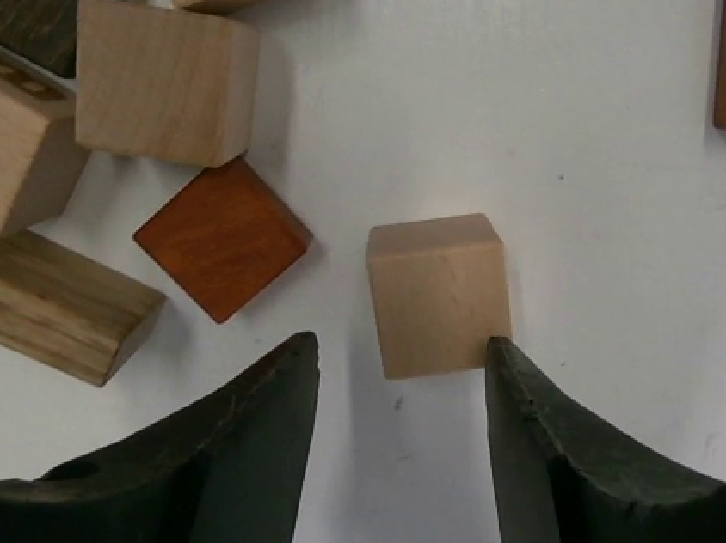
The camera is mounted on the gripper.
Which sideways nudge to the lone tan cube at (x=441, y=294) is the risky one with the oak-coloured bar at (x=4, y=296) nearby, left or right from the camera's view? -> left
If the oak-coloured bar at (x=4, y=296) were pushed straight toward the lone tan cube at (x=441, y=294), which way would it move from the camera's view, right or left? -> right
